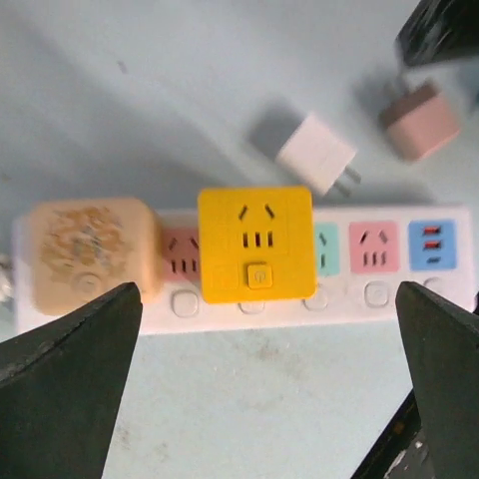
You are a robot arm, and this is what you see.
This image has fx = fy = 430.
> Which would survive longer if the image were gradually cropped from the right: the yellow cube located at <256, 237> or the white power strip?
The yellow cube
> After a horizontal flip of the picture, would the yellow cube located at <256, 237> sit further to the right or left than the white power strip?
Right
